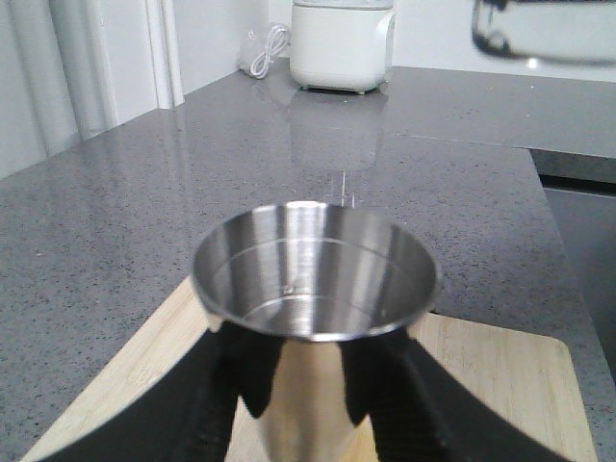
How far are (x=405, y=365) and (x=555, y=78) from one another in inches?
53.44

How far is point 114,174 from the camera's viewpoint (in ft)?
1.924

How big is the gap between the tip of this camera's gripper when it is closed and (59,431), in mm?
201

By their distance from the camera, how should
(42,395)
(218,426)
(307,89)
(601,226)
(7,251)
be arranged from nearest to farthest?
(218,426)
(42,395)
(7,251)
(601,226)
(307,89)

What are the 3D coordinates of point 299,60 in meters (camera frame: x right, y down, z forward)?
(-0.018, -0.317, 0.996)

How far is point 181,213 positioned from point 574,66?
3.733 feet

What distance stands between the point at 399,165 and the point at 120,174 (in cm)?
36.4

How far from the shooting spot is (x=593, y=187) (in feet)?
2.444

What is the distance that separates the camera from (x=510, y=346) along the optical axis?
1.050 feet

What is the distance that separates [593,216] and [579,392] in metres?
0.506

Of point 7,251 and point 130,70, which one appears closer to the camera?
point 7,251

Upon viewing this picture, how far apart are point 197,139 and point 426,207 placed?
36.5 centimetres

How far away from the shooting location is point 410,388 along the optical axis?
0.083 meters

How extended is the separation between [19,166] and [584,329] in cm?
62.6

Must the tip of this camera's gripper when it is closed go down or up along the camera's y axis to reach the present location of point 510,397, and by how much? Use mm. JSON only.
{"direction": "down", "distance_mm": 76}

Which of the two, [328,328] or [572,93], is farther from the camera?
[572,93]

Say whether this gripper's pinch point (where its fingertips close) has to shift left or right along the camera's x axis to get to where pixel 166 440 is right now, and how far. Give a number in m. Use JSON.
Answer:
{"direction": "left", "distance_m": 0.019}

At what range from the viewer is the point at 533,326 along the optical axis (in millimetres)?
363

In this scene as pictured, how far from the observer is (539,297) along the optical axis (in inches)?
15.58

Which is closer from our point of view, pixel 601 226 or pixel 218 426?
pixel 218 426

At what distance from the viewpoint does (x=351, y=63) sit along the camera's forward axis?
0.958m

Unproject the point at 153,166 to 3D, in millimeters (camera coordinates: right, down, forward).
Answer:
(-200, -58, 614)

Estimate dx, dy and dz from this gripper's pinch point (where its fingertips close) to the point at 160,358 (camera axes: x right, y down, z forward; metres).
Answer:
(-0.092, 0.059, 0.182)

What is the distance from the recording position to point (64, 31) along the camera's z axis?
0.643m

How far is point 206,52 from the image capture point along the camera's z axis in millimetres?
1002

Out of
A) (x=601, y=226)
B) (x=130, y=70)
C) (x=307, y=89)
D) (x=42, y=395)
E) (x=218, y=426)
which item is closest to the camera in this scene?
(x=218, y=426)

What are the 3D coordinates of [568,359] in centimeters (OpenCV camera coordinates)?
(16.8, 9.6, 31.0)
